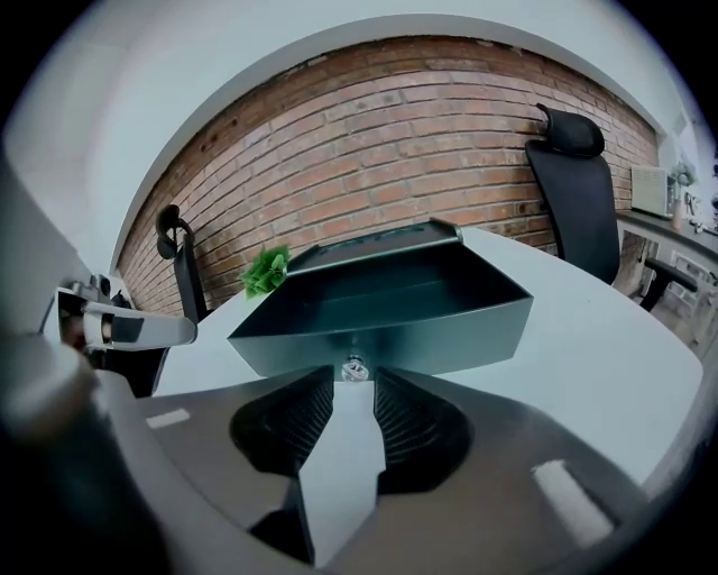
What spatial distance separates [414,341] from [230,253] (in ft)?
2.625

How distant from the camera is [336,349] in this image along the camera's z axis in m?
0.123

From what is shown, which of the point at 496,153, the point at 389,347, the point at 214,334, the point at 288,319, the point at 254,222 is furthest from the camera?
the point at 254,222

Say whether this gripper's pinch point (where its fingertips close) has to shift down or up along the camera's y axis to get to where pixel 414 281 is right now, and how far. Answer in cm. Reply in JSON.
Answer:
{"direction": "up", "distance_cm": 5.8}

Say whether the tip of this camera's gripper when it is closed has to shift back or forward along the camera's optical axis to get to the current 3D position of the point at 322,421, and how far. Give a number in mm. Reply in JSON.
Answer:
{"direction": "back", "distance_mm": 27}

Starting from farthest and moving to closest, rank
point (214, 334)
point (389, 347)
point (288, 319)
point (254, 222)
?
point (254, 222), point (214, 334), point (288, 319), point (389, 347)

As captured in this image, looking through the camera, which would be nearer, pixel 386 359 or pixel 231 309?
pixel 386 359

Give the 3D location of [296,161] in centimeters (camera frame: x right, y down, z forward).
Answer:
(-19.9, -39.6, 45.6)

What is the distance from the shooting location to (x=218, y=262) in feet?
2.131

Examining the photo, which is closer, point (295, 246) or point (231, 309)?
point (231, 309)

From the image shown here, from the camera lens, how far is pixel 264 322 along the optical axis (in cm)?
17.1

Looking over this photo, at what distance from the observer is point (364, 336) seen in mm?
116

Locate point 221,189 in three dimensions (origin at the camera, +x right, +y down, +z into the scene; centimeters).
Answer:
(-54.2, -37.7, 50.8)

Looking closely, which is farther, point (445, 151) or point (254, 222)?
point (254, 222)

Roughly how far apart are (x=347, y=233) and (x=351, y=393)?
0.487 m

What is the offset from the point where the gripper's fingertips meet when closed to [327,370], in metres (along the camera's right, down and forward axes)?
(-0.012, -0.003, -0.014)

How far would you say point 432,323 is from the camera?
0.354 ft

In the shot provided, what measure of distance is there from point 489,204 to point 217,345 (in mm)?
802

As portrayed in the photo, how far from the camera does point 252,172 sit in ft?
1.566

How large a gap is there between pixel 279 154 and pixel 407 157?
409 millimetres

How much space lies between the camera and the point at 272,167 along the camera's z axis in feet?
1.537

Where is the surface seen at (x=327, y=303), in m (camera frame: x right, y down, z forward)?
(-0.052, 0.031, 0.274)

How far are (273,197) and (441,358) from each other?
644 mm

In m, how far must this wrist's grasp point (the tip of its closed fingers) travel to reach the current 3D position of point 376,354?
0.024

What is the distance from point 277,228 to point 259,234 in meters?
0.086

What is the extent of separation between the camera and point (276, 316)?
0.193 m

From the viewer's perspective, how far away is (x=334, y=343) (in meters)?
0.121
